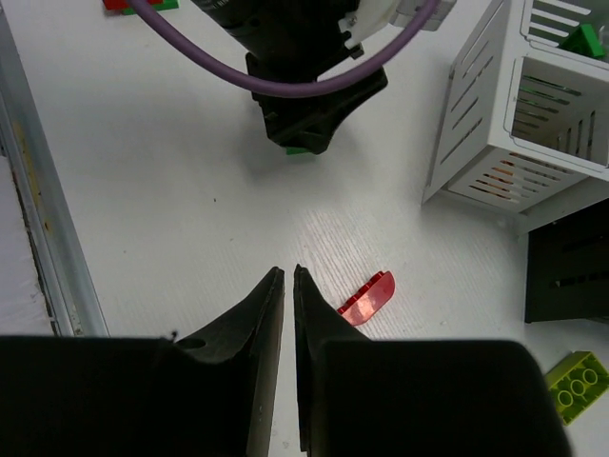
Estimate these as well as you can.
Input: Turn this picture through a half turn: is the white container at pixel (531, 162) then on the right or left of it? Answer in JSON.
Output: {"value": "left"}
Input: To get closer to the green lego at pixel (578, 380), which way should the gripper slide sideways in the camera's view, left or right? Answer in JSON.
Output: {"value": "right"}
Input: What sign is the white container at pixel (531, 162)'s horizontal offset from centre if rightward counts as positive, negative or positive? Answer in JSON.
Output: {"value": "positive"}
